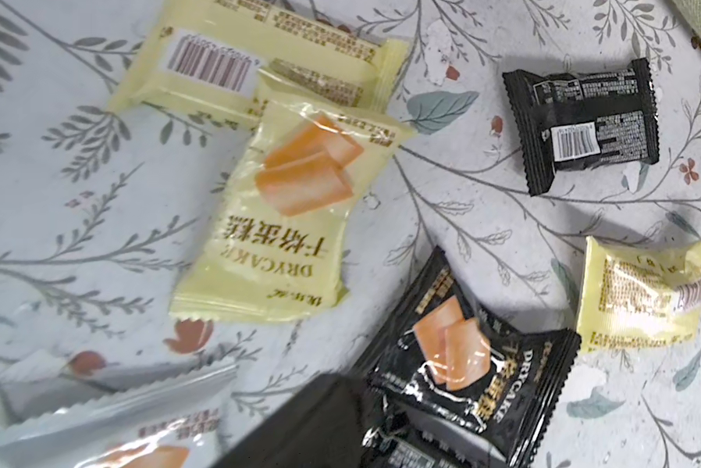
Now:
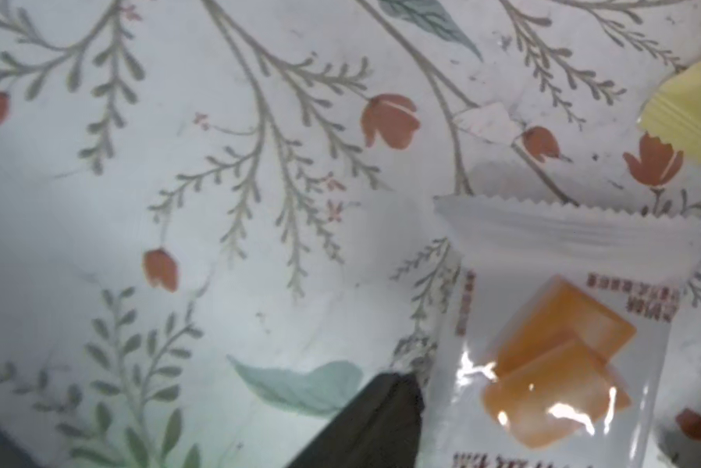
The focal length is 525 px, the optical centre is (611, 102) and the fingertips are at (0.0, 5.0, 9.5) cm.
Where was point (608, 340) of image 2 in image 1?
[168, 467]
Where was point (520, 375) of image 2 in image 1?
out of view
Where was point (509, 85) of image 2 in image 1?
[46, 334]
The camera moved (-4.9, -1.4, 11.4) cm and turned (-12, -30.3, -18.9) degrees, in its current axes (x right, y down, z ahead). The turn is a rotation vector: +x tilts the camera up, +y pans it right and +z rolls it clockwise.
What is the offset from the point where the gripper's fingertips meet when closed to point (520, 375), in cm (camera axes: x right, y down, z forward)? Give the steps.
Match in image 1: out of view, so can't triangulate
Estimated depth ≈ 10.1 cm
Right of the camera ≈ -1.7 cm
Down from the camera ≈ 4.9 cm
From the fingertips = (right, down, depth) - fingertips = (-1.7, 4.9, 10.1) - (0.0, 5.0, 9.5) = (-1.7, -0.1, 0.6) cm
Between the fingers? maybe
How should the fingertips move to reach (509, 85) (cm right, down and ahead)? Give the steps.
Match in image 1: (46, 334)
Lens distortion: small
Corrected for the turn = (46, 334) rotated by (12, 30.3, 18.9) degrees = (445, 70)
Shift in x = 445 - 509 = -64 px
Pixels from centre = 445 - 611 = -166 px
Depth = (focal length * move right - pixels from centre * move ahead) / shift = (525 * (-4.9) - (-166) * 11.4) / (-64) = (-2572.5 - (-1892.4)) / (-64) = -680.1 / (-64) = 10.6 cm
Right of the camera = (x - centre x) * depth / focal length = (509 - 611) * 10.6 / 525 = -2.1 cm
Down from the camera = (y - centre y) * depth / focal length = (85 - 102) * 10.6 / 525 = -0.3 cm
From the fingertips = (right, down, depth) - fingertips = (-2.1, -0.3, 10.6) - (0.0, 5.0, 9.5) = (-2.1, -5.3, 1.1) cm
Between the fingers? no
